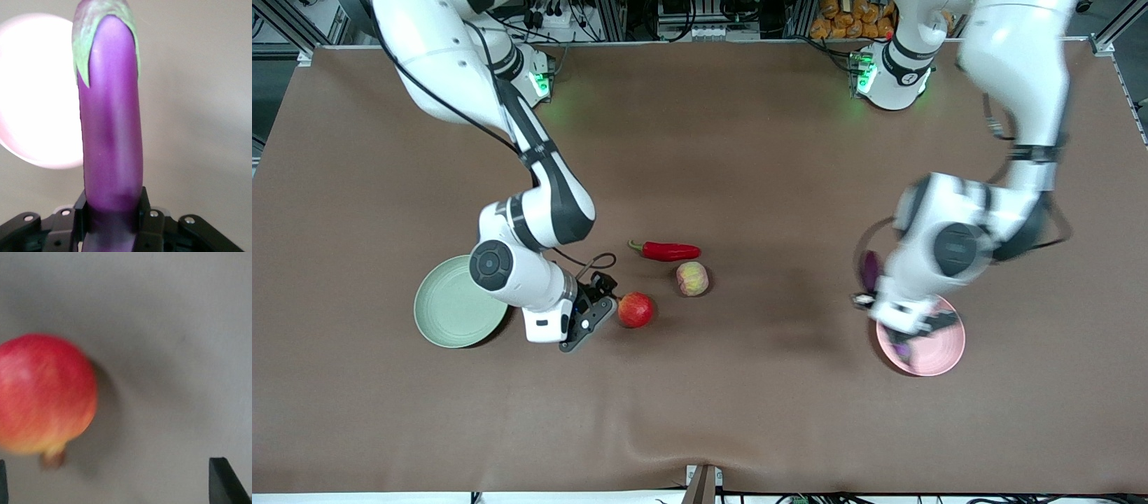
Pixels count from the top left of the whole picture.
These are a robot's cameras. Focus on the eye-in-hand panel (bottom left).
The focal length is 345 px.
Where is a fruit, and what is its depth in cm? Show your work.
Position in the image: (36, 392)
Endpoints: (8, 451), (64, 339)
Span in the image = sqrt((64 - 8)^2 + (451 - 339)^2) = 125 px
True span ≈ 7.7 cm
Distance = focal length * true span / span in the image = 345 * 7.7 / 125 = 21.3 cm
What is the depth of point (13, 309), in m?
0.269
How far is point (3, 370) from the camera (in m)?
0.201
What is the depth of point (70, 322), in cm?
26.2
